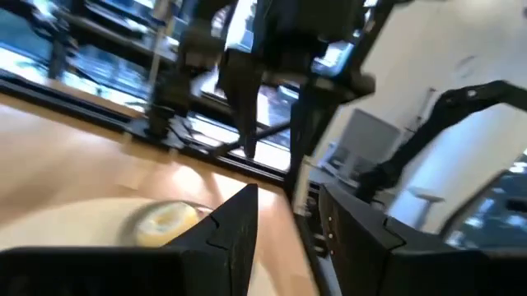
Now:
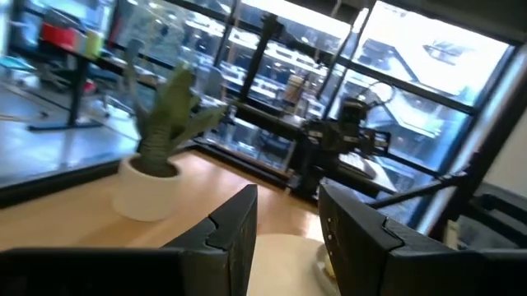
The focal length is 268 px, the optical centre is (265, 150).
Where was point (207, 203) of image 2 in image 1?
out of view
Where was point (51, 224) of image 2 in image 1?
out of view
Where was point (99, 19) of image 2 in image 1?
out of view
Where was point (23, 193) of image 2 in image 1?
out of view
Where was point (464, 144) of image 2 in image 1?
hidden
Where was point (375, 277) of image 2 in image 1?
on the gripper
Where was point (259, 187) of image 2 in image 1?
[84, 136]
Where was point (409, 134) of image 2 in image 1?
hidden
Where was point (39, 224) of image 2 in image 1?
out of view
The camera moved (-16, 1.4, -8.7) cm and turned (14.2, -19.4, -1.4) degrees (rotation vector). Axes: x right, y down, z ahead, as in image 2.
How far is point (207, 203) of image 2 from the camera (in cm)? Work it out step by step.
Same point in image 1: out of view, so can't triangulate
Depth by eye: about 52.6 cm
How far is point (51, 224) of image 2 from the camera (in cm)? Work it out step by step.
Same point in image 1: out of view, so can't triangulate
Depth by eye: about 32.0 cm
